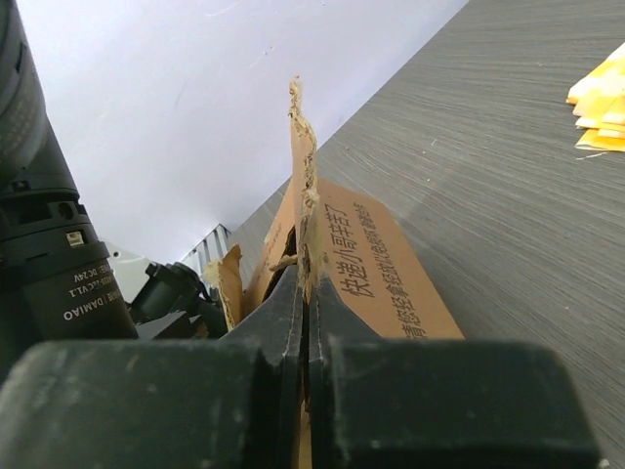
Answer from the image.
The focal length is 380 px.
Query: Check: the point at x=576, y=46 nearer than 100 cm to camera?
Result: Yep.
Query: camera-to-point at x=91, y=64 minus camera-to-point at x=145, y=301 in cm? Digits only.
Result: 18.5
Query: Between the point at x=576, y=46 and the point at x=537, y=365, what's the distance in cm? Digits only.
Result: 52.5
Query: State how much farther from the camera the point at x=404, y=62 is than the point at x=537, y=365. [cm] Digits only.
Result: 71.3
Query: Find the distance between the point at x=520, y=74 and the camera. [cm] Digits only.
Result: 45.7
Query: Does the point at x=532, y=319 fall at a range of less than 20 cm from the camera?
Result: Nope.
